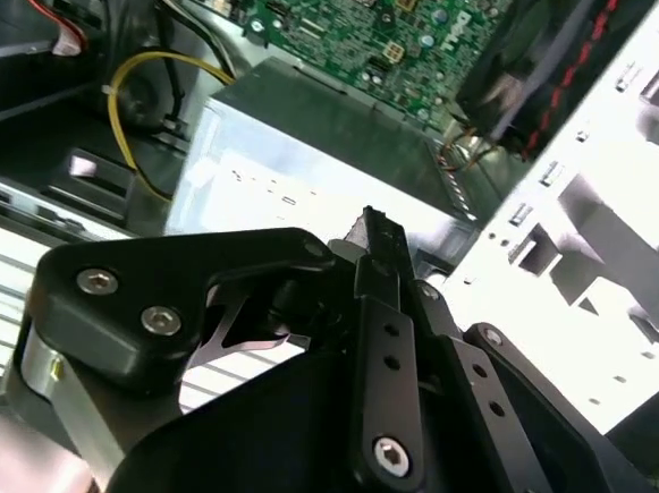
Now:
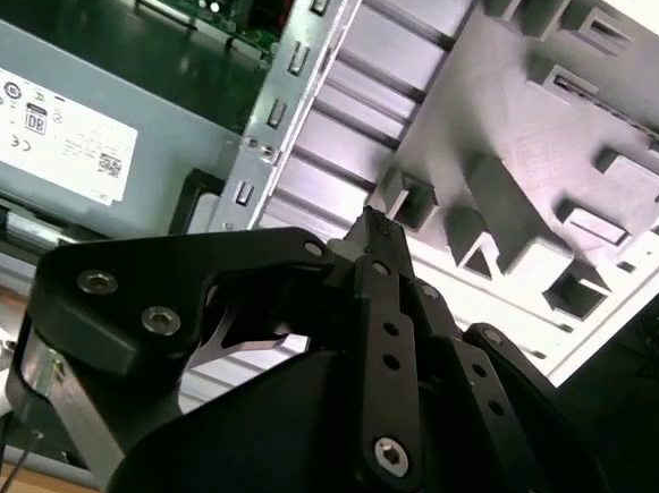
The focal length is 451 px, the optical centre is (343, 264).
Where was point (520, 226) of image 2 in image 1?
out of view
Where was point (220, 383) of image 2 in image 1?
hidden
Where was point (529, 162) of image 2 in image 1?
[638, 212]
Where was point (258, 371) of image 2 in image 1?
hidden
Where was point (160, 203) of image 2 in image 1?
hidden
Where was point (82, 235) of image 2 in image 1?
hidden
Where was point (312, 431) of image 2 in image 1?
on the gripper
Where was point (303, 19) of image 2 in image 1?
[565, 143]
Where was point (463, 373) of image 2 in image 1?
on the gripper
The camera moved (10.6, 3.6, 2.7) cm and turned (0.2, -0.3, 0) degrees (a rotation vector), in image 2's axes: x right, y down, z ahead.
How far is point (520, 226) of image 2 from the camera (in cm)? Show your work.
In image 1: out of view, so can't triangulate
Depth by eye ≈ 24.5 cm
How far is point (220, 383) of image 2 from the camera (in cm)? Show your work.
In image 1: hidden, so can't triangulate
Depth by eye ≈ 49.0 cm
